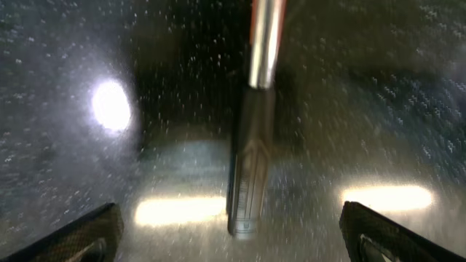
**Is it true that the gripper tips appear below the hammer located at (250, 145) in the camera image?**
Yes.

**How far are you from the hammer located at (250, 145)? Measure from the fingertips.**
That's about 28 millimeters.

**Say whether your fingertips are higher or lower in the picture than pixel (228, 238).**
The fingertips are higher in the picture.

